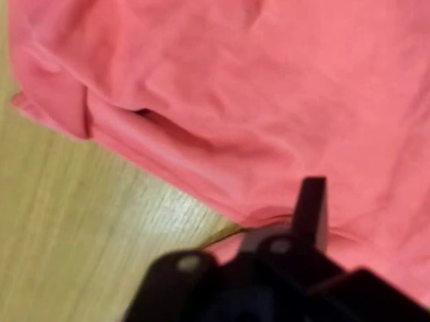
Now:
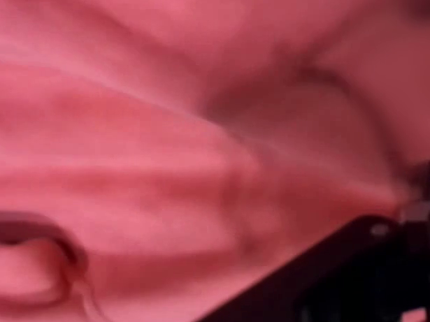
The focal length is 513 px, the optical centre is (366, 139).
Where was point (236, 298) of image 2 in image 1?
on the gripper
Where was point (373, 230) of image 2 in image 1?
on the gripper
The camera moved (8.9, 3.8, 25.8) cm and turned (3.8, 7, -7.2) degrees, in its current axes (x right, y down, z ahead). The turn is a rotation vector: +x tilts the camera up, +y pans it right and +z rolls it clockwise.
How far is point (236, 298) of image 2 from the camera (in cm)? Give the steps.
In image 1: it moves with the camera, so can't triangulate
Depth: about 9.7 cm
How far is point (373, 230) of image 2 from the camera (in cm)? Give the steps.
In image 1: it moves with the camera, so can't triangulate
Depth: about 12.0 cm
